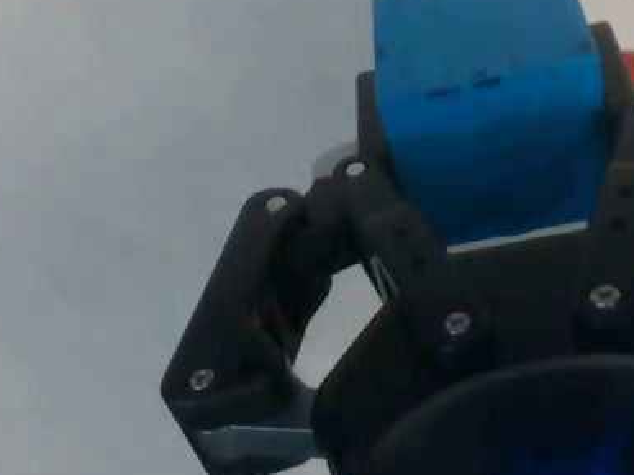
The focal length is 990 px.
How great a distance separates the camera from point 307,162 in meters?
0.43

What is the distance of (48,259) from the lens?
0.48 metres

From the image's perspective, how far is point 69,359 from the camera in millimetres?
528

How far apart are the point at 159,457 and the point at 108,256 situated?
15.8cm

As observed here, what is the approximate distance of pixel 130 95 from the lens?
41.6cm

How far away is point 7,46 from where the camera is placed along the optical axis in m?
0.40

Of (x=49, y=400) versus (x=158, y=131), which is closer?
(x=158, y=131)

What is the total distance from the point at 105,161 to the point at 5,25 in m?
0.07

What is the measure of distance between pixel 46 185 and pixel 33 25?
0.265ft

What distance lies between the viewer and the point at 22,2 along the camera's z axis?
39.1cm

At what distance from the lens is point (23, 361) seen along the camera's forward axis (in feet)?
1.74

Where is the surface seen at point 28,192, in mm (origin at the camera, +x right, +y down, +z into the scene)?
(-128, -20, 454)

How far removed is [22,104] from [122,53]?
0.169ft

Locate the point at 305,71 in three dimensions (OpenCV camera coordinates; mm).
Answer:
(-5, -68, 405)

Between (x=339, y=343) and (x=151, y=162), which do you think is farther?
(x=339, y=343)

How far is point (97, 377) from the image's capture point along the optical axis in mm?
537
